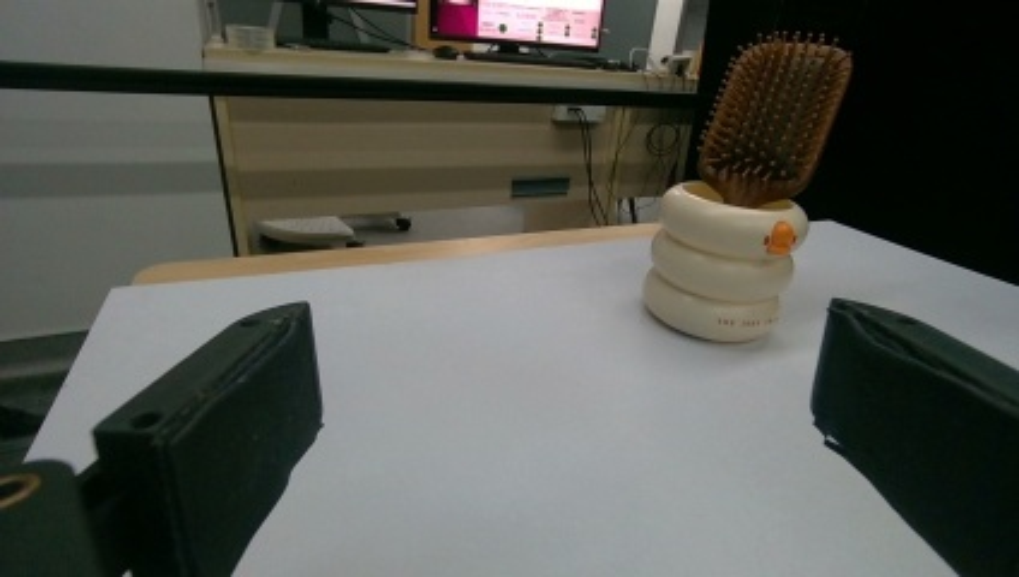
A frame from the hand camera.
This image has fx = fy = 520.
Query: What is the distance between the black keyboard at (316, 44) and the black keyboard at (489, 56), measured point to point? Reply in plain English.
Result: Measured point to point, the black keyboard at (316, 44) and the black keyboard at (489, 56) are 55.5cm apart.
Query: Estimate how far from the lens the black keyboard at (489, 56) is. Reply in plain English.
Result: The black keyboard at (489, 56) lies at roughly 171.4cm from the camera.
